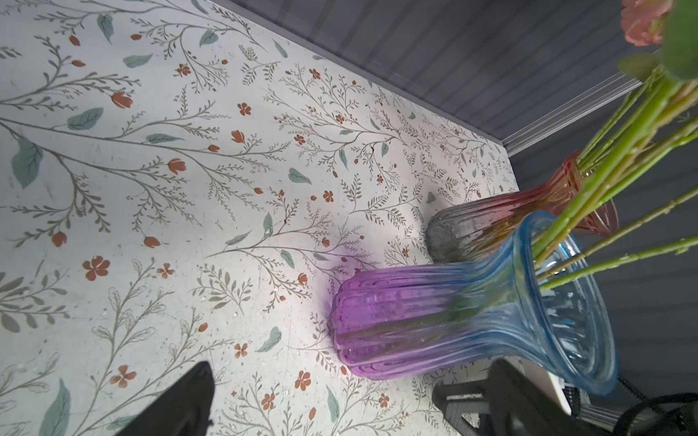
Which of the two, the blue-and-purple vase at column 448, row 316 or the red vase at column 512, row 213, is further from the camera?
the red vase
If I drew a straight line from the red vase at column 512, row 213 to the blue-and-purple vase at column 448, row 316, how long would it be?
0.220 metres
closer to camera: pixel column 442, row 391 or pixel column 400, row 244?
pixel column 442, row 391
How far from pixel column 400, row 244 is pixel column 442, row 391?
0.182 metres
How far does the camera sit from pixel column 420, row 163?
0.518 metres
